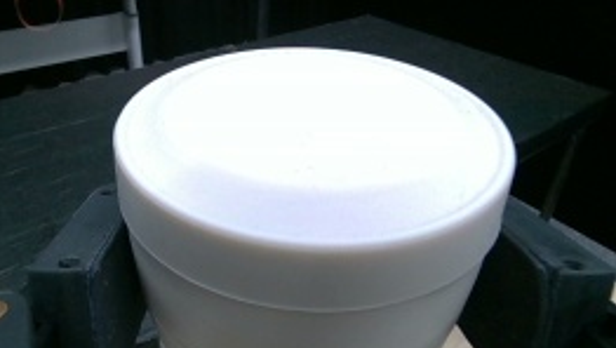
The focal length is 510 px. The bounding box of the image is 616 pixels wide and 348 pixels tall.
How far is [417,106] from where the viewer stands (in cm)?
8.3

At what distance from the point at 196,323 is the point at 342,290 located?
2.2 cm

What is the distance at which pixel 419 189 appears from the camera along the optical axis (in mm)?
66

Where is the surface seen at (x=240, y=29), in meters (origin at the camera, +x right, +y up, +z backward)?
(-0.285, 0.604, -2.135)

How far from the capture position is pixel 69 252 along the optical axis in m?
0.070

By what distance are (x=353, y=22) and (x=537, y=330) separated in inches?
14.49

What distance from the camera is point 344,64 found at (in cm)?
9.3

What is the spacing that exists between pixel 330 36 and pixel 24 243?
0.898 ft

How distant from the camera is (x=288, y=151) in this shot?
0.070 meters

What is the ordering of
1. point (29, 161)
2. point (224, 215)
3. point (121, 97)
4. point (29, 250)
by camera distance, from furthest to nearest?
point (121, 97), point (29, 161), point (29, 250), point (224, 215)

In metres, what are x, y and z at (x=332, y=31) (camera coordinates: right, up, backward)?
(0.017, 0.106, -0.388)

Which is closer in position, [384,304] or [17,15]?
[384,304]

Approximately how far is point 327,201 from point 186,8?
79.17 inches

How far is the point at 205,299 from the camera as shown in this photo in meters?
0.064

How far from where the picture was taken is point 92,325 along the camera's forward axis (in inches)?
2.66

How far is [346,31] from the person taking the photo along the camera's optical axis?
1.277 ft

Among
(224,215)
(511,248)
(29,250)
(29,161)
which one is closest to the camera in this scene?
(224,215)

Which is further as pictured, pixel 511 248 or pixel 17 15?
pixel 17 15

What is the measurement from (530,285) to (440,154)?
2.4 centimetres

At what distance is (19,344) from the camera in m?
0.057

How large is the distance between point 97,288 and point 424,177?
47 millimetres

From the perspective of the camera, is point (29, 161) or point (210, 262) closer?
point (210, 262)

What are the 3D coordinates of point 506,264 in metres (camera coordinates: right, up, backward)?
(0.030, -0.014, -0.082)
